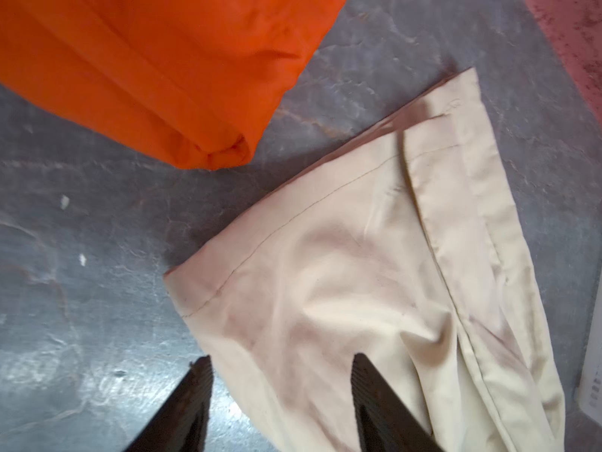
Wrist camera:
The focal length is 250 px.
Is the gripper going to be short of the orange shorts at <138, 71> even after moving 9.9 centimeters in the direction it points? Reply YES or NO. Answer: NO.
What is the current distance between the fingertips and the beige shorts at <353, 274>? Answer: About 4.2 inches.
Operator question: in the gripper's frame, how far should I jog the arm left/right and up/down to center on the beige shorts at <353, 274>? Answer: Right by 2.1 inches; down by 1.0 inches.
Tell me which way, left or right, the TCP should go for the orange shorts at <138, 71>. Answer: Left.
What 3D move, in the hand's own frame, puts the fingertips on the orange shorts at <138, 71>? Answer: Left by 2.5 inches; up by 3.7 inches; forward by 2.7 inches.
